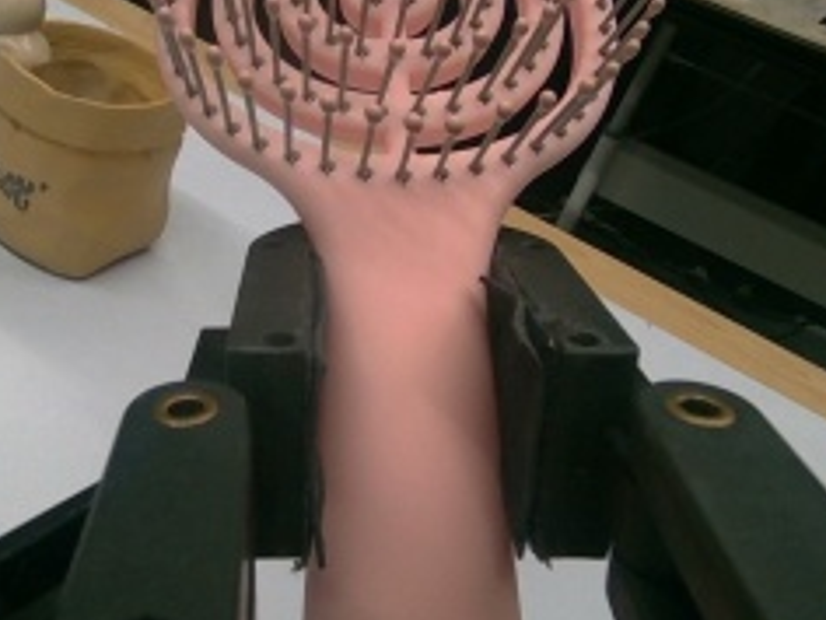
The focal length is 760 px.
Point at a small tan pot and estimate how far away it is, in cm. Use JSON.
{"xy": [71, 134], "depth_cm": 26.2}
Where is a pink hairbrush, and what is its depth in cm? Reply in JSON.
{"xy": [320, 89], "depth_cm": 9.2}
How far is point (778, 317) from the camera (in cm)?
186.3
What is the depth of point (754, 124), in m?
1.54
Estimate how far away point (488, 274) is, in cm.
9.3
